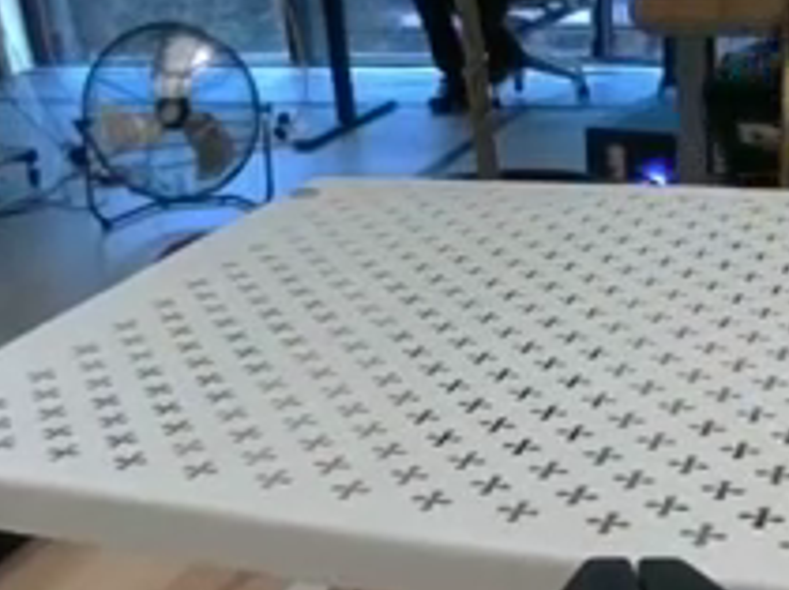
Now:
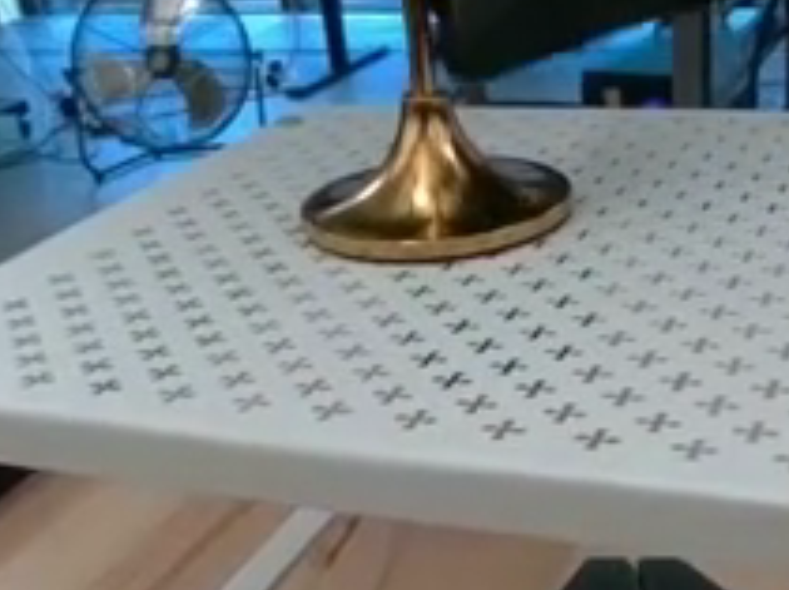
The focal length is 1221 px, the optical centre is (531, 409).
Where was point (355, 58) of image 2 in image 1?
[362, 111]
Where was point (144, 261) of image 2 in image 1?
[165, 333]
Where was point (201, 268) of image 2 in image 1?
[221, 341]
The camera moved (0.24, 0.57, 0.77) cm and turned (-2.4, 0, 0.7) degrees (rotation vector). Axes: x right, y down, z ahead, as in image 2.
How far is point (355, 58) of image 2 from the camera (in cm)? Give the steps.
Match in image 1: (362, 111)
Lens distortion: small
Without the rotation = (362, 111) rotated by (2.4, 0, -0.7) degrees = (356, 58)
Disparity in x = 356 - 355 = 1 px, too small to triangulate
Estimated depth ~ 491.2 cm
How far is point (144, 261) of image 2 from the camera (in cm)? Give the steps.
Match in image 1: (165, 333)
Lens distortion: small
Without the rotation = (165, 333) rotated by (2.4, 0, -0.7) degrees = (163, 286)
Disparity in y = 286 - 261 = 25 px
Pixels from centre = 286 - 409 = -123 px
Depth = (focal length * move down - pixels from centre * move ahead) / disparity = (1221 * 0.57 - (-123) * 0.77) / 25 = (695.97 - (-94.71)) / 25 = 790.68 / 25 = 31.6 cm
